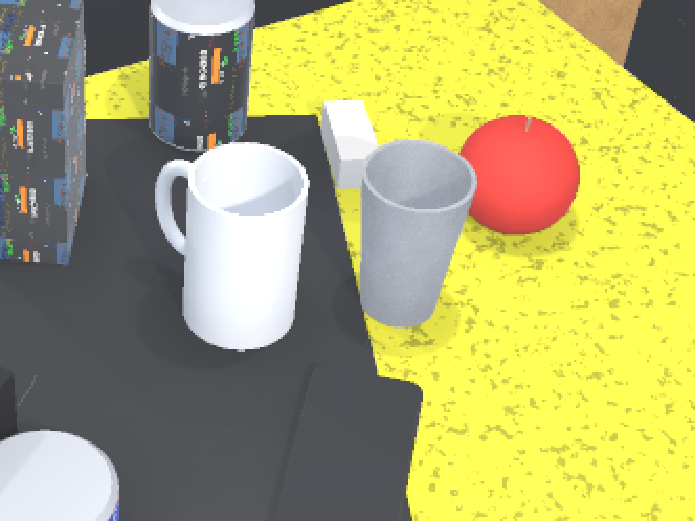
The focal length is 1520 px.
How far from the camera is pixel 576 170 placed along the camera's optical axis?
3.439 feet

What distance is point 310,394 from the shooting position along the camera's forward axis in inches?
36.78

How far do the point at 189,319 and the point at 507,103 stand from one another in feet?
1.160

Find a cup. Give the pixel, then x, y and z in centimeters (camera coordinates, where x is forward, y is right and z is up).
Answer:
[407,235], at (93.3, 3.6, 1.5)

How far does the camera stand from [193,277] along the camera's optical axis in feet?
3.100

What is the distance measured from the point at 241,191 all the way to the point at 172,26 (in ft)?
0.484

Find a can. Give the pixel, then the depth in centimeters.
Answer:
(199, 61), 105.3 centimeters

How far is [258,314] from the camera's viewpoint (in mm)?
949

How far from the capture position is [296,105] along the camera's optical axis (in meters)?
1.167

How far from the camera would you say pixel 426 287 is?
972 mm

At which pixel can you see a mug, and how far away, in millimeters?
(233, 250), 910 millimeters

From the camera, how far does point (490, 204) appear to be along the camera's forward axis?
3.399 feet

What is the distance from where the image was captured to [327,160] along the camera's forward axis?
1119 mm

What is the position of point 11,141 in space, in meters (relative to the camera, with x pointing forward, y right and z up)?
(0.937, -0.210, 0.075)

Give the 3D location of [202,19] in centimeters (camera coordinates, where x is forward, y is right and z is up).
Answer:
(104.4, -10.0, 16.6)
